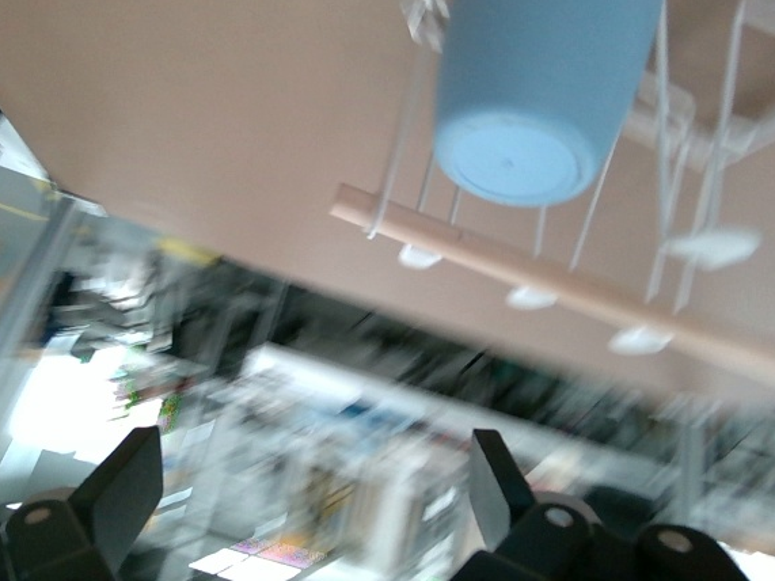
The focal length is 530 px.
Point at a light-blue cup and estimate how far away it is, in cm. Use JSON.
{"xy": [549, 64], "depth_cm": 15.6}
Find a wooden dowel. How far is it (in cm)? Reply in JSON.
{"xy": [549, 278], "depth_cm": 21.5}
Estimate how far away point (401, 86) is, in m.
0.39
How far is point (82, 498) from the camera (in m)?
0.11
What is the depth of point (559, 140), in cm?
15.9
